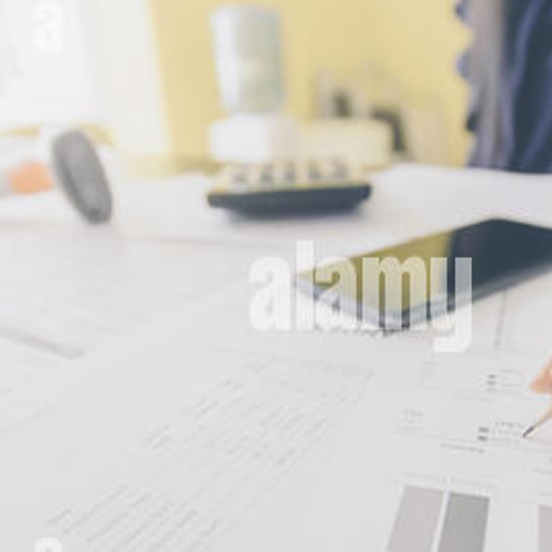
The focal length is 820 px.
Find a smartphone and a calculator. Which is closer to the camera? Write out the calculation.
Smartphone: pixel (441, 270), depth ≈ 37.7 cm
Calculator: pixel (291, 186), depth ≈ 50.9 cm
Compare the depths: 37.7 < 50.9
Closer to the camera: smartphone
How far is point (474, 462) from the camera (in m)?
0.252
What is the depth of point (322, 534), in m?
0.225
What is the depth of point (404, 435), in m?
0.264
